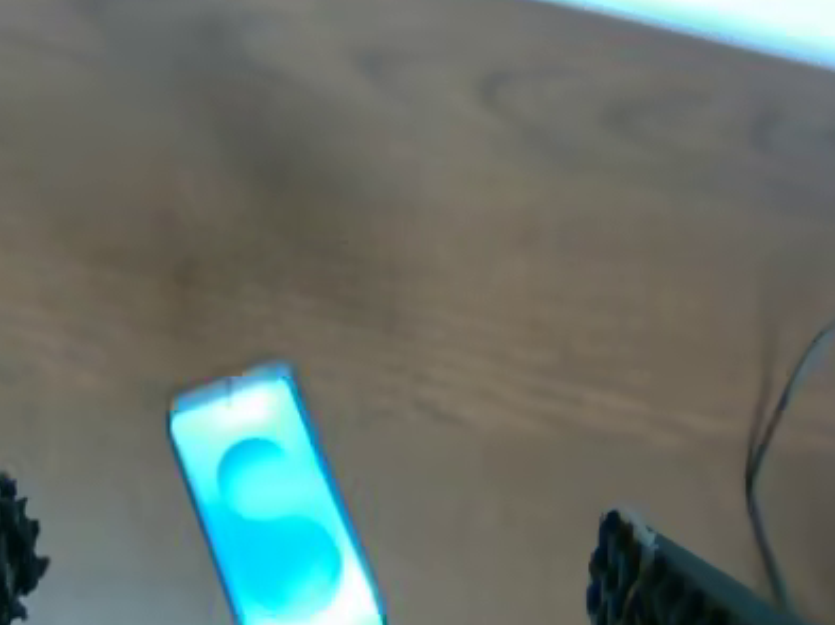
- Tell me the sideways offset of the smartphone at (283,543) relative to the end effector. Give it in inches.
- 0.7 in left
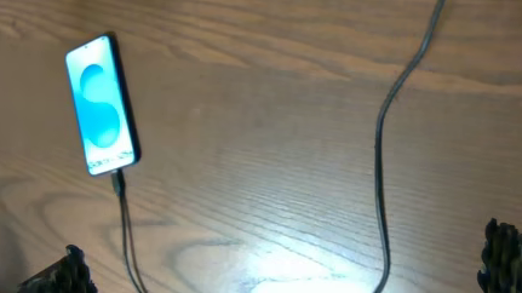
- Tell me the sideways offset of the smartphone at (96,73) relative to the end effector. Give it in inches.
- 8.4 in left
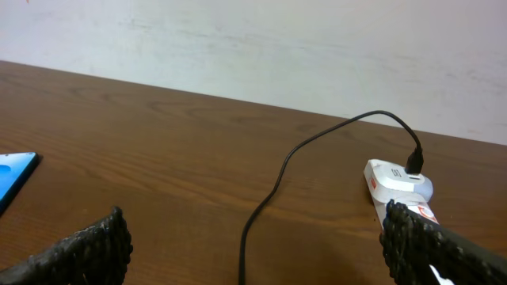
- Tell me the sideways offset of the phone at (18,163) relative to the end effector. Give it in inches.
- 12.5 in left
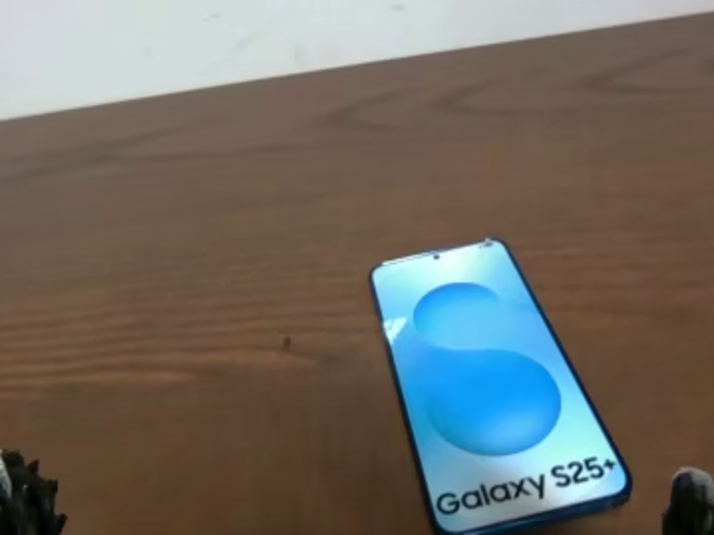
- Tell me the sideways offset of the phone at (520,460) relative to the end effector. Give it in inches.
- 2.4 in right
